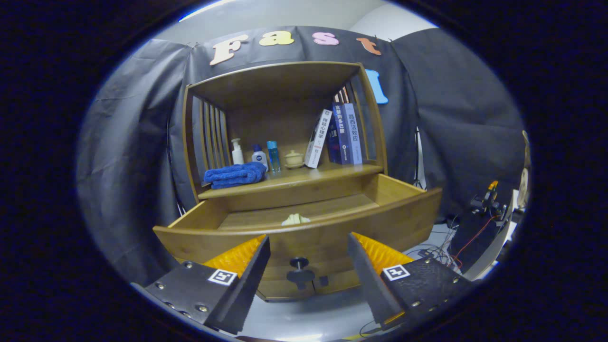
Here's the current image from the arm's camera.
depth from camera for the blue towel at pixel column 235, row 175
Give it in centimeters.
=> around 40.3cm
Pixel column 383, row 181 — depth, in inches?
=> around 15.5in
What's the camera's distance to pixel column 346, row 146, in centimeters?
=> around 54.8cm
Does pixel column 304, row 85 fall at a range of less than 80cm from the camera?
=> yep
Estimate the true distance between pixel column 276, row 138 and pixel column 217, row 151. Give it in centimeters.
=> around 28.0cm
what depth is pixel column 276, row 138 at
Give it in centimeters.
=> around 69.5cm
